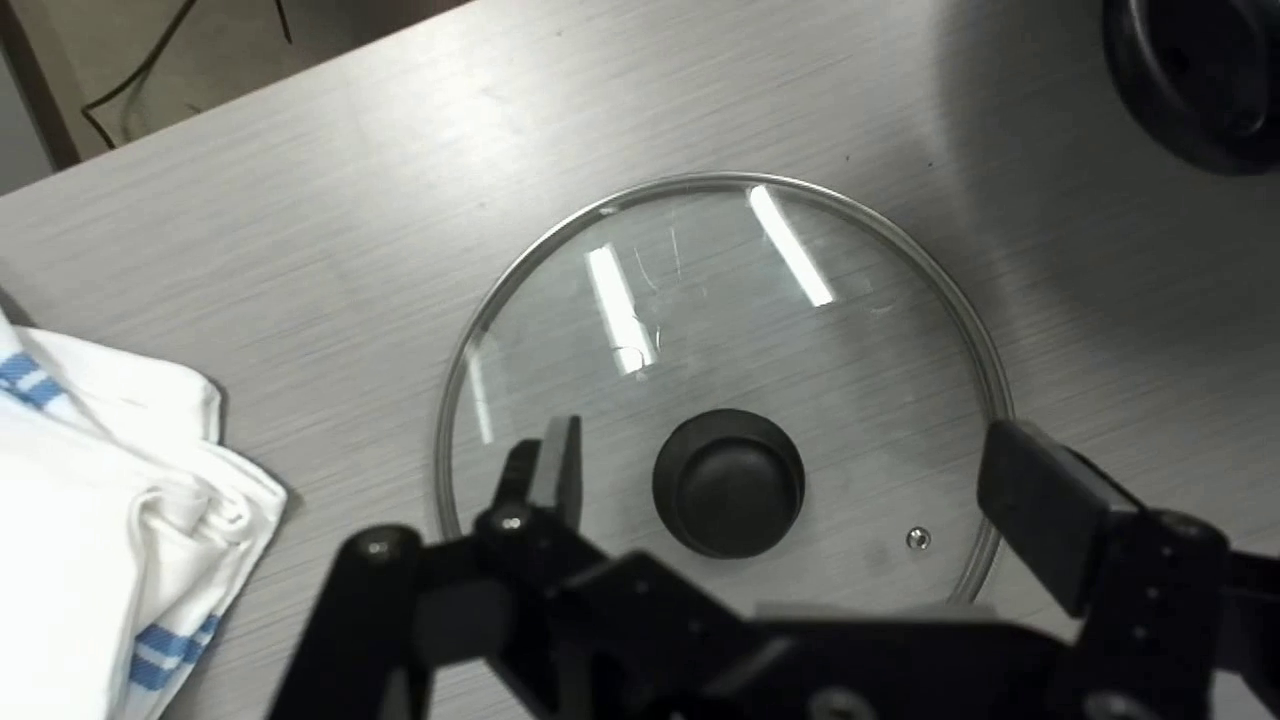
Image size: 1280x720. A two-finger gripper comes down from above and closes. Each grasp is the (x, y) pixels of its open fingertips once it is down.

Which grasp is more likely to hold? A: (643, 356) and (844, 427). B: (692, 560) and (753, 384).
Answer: B

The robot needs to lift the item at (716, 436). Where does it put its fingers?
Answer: [[630, 510], [817, 435]]

